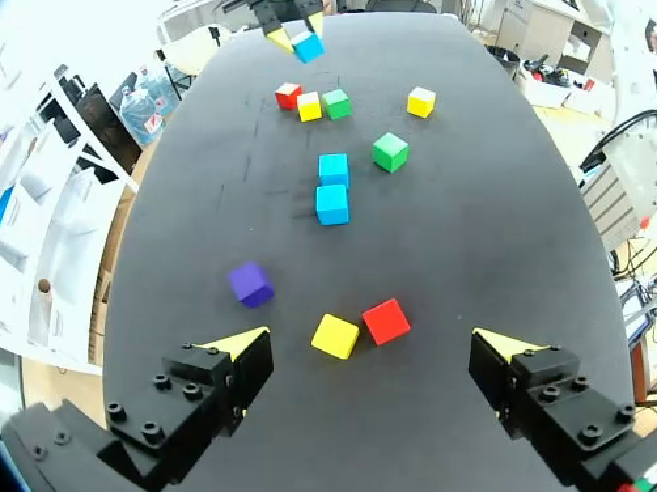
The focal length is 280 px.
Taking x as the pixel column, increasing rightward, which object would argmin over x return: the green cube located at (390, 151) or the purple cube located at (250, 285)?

The purple cube

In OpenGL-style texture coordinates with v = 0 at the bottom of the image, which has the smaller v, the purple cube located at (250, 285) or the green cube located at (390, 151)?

The purple cube

